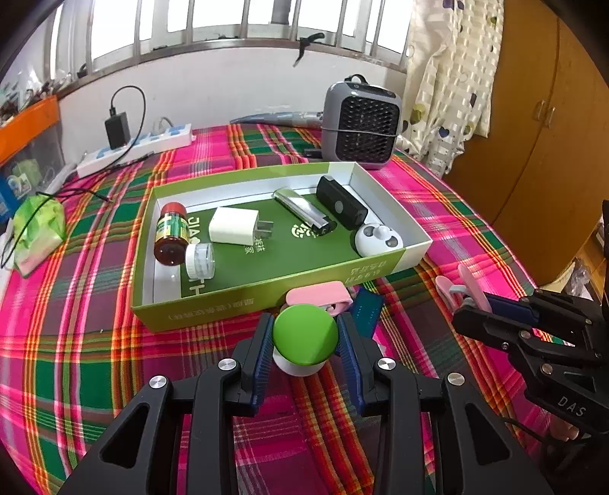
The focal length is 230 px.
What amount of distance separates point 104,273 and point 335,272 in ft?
0.695

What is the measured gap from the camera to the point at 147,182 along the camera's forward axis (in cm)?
26.0

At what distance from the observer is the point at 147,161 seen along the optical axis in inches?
12.34

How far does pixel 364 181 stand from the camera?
0.861ft

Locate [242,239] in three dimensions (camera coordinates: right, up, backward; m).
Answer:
(-0.052, 0.016, -0.194)

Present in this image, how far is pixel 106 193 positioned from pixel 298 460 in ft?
1.280

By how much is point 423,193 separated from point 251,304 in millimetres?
306

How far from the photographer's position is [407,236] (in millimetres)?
216

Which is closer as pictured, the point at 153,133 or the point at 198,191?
the point at 198,191

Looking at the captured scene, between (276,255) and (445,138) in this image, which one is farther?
(445,138)

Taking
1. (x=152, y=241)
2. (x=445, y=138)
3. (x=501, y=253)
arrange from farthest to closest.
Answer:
(x=445, y=138) → (x=501, y=253) → (x=152, y=241)

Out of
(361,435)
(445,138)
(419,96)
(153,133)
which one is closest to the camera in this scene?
(361,435)

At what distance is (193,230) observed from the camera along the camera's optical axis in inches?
8.21

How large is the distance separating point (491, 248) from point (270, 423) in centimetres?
33.6

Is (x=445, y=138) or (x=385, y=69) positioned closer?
(x=385, y=69)

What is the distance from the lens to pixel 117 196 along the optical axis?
24.1 centimetres

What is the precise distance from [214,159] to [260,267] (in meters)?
0.226

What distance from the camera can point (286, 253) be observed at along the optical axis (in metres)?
0.203

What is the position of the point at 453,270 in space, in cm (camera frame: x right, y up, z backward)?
(16.0, -1.3, -21.4)

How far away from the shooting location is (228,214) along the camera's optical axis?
7.81 inches

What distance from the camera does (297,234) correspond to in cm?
22.0

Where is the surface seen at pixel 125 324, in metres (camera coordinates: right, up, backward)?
(-0.138, -0.051, -0.137)

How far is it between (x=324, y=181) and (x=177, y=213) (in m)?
0.152
